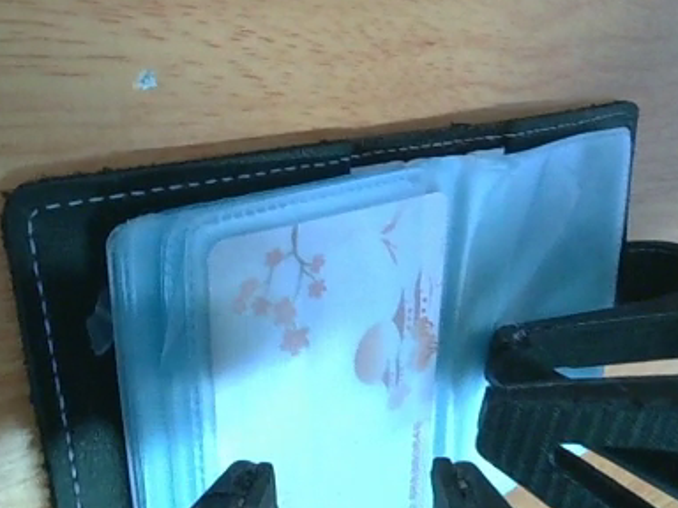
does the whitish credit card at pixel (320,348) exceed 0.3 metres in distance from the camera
No.
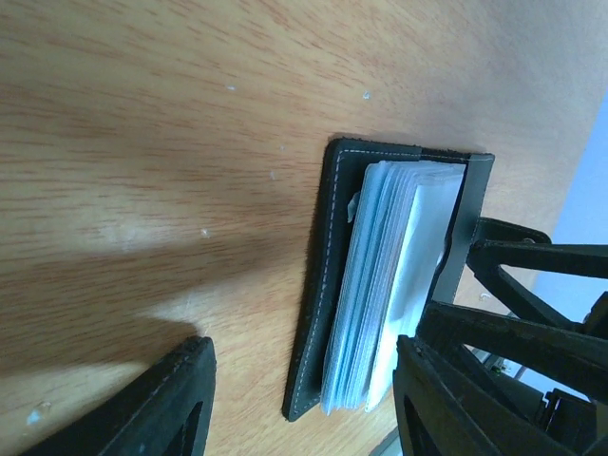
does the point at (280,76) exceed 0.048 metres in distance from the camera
Yes.
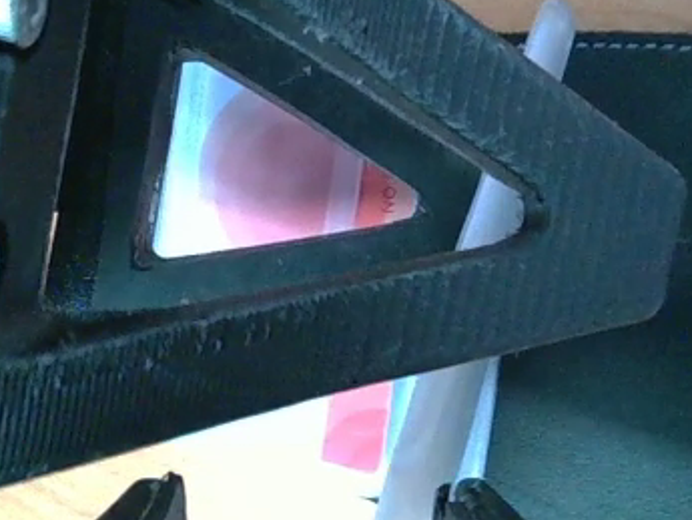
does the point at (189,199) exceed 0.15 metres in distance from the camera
Yes.
